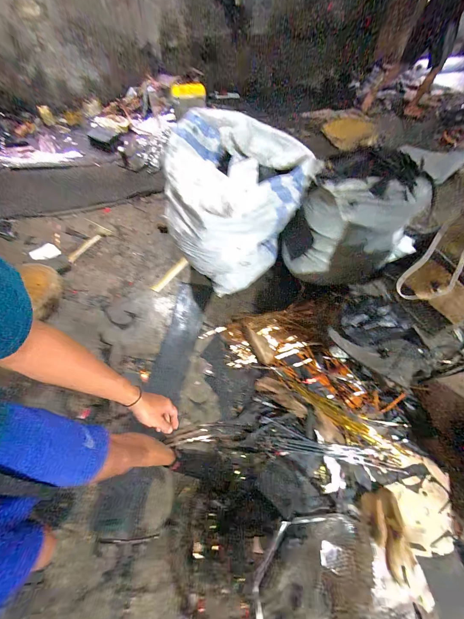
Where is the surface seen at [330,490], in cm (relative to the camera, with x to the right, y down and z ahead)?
(35.9, 65.9, 88.4)

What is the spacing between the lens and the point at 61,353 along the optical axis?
1.312 feet

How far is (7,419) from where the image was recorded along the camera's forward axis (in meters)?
0.444

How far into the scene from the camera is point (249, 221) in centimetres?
99.9

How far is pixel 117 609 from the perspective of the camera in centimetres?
73.7

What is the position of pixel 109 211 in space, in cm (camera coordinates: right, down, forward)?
(-89.6, -72.0, 177.4)

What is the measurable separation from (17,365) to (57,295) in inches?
45.15

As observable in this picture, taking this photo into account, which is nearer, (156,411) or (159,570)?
(156,411)

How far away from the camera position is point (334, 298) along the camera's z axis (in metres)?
1.220

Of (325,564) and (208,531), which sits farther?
(208,531)

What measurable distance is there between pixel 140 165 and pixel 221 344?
1818mm

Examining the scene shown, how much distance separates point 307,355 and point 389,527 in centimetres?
64.2

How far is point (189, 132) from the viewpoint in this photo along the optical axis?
1.059 m

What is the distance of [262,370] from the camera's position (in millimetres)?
1119

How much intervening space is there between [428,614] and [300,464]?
19.21 inches

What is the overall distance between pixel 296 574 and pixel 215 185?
144.4 centimetres

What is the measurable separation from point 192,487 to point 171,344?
59.4cm

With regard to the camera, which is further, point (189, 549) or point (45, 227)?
point (45, 227)

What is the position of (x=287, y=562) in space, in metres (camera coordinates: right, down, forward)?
(0.180, 0.814, 0.781)

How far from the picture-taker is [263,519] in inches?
33.87

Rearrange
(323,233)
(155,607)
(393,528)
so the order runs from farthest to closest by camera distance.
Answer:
(323,233) → (393,528) → (155,607)

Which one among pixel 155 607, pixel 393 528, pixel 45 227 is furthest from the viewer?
pixel 45 227

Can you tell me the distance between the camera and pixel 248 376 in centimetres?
111.1
